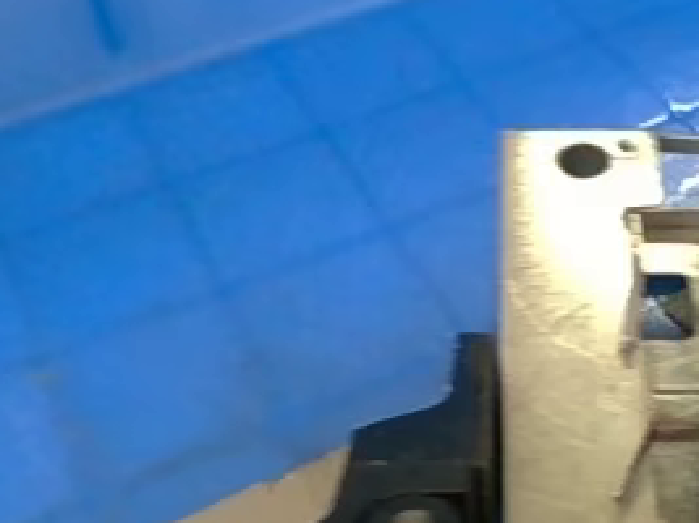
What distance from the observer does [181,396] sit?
24.9 cm

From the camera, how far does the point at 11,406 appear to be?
0.832 ft

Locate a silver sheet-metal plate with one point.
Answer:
(590,487)

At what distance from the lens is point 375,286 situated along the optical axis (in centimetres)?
26.4

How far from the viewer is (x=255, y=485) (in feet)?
0.752

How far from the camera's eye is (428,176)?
29.0 centimetres

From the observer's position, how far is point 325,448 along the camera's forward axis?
0.766ft

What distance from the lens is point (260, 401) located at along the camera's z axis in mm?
245
